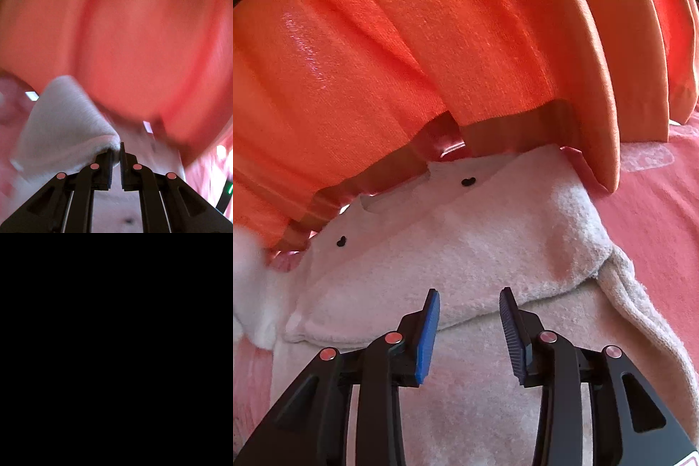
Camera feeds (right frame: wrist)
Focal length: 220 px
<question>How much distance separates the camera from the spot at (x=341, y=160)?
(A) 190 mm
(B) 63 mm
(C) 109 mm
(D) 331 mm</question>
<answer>D</answer>
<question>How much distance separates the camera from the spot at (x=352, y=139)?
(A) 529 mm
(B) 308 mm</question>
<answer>B</answer>
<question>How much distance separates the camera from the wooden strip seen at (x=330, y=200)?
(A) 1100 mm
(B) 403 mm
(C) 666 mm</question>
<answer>B</answer>
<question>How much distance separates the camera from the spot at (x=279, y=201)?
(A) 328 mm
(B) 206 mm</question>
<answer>A</answer>
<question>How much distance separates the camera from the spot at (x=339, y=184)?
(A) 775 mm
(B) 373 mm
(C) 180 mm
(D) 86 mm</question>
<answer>B</answer>
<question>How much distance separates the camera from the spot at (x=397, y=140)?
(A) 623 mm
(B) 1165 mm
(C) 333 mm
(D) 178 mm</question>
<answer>C</answer>
